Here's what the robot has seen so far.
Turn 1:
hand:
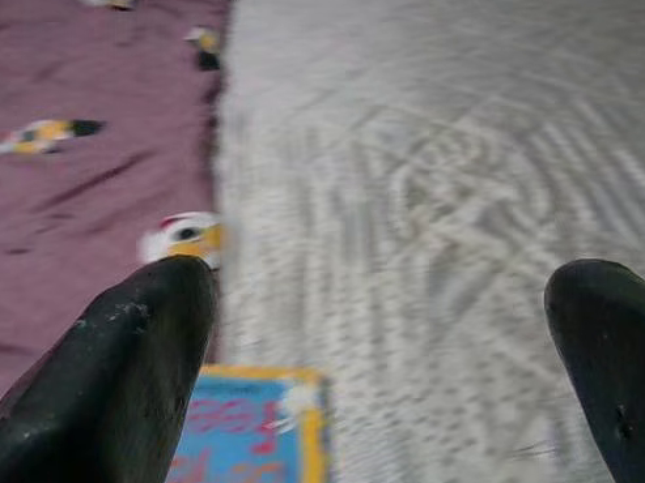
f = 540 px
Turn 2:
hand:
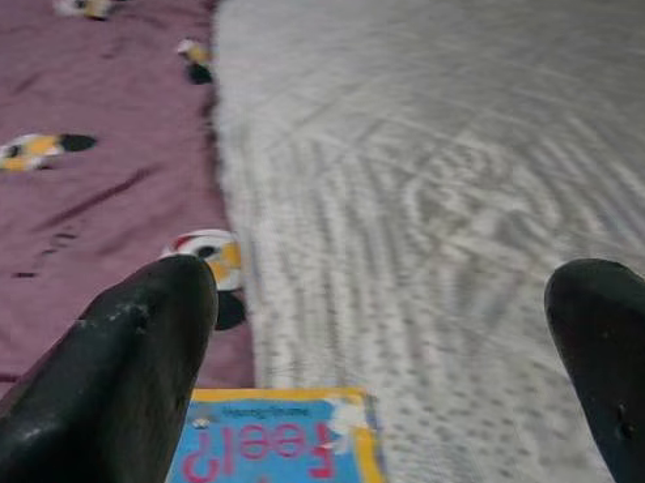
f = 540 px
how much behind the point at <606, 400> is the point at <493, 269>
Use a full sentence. The extra depth of the point at <493, 269> over the point at <606, 400> is 0.455 m.
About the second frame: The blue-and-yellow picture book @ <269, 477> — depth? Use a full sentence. The camera sees the blue-and-yellow picture book @ <269, 477> at a depth of 0.366 m.
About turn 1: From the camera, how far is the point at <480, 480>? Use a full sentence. Seen from the camera, the point at <480, 480> lies at a depth of 0.371 m.
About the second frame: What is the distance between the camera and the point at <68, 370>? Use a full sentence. The point at <68, 370> is at a depth of 0.063 m.
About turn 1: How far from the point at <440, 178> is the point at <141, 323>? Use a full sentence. Measured in 3D, the distance from the point at <141, 323> to the point at <440, 178> is 0.584 m.
